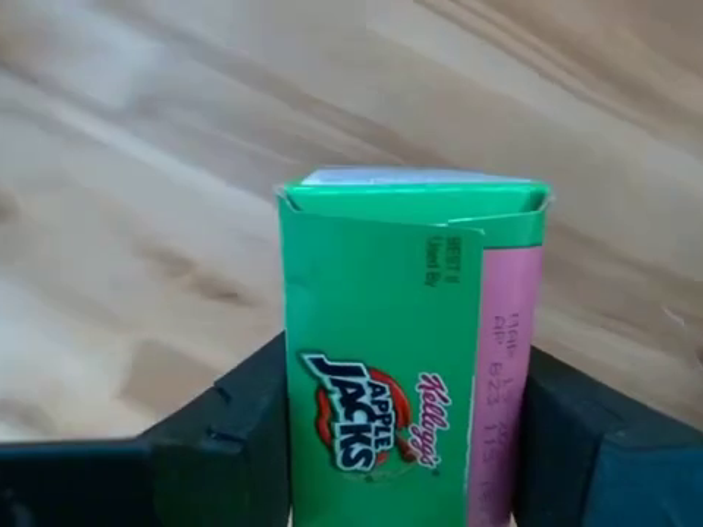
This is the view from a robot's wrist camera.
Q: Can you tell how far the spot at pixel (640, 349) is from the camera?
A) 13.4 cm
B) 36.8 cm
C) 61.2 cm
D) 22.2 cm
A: D)
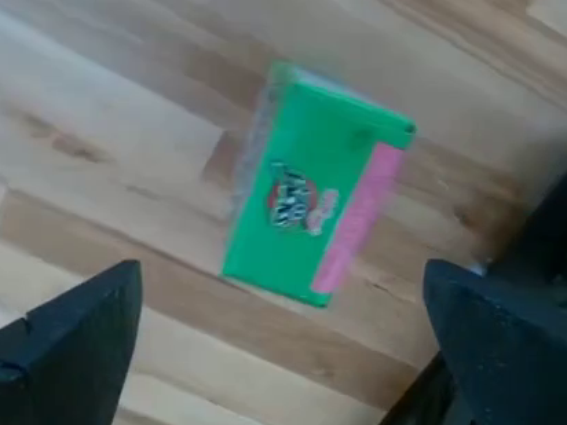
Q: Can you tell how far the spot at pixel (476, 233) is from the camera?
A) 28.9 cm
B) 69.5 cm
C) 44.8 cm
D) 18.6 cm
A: A)
